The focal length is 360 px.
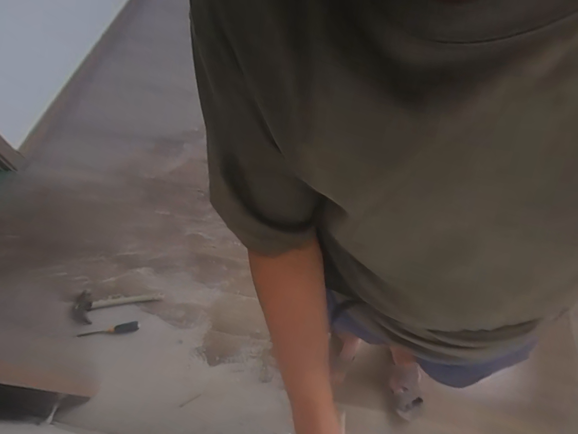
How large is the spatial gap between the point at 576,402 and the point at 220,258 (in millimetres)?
1292

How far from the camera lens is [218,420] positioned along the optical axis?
1140mm

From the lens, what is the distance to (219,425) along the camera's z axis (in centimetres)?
113.2

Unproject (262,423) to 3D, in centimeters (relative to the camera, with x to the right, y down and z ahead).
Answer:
(-8.3, 64.9, 114.5)

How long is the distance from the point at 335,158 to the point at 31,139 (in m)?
1.688

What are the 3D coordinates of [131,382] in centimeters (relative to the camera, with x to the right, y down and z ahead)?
(-51.6, 54.5, 119.7)

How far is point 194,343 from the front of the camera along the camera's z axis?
126.2 cm

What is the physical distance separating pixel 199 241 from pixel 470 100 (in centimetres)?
137.1

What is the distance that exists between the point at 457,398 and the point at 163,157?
1.507 m

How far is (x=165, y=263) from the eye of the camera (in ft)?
4.644

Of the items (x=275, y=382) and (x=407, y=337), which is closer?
(x=407, y=337)

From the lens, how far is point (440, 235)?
0.276 meters

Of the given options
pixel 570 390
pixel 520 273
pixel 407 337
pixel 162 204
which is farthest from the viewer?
pixel 162 204

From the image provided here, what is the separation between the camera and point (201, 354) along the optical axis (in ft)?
4.095

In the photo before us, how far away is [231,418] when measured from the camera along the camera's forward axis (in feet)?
3.763

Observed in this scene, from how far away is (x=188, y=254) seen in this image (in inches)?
56.53

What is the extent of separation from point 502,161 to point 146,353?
49.84 inches

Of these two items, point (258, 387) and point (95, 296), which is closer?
point (258, 387)

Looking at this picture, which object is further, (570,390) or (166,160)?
(166,160)

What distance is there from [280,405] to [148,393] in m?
0.426

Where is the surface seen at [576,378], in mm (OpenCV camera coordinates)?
(948, 531, 1200)

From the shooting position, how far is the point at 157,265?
141.3 centimetres

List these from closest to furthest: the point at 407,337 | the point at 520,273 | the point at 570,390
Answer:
the point at 520,273, the point at 407,337, the point at 570,390
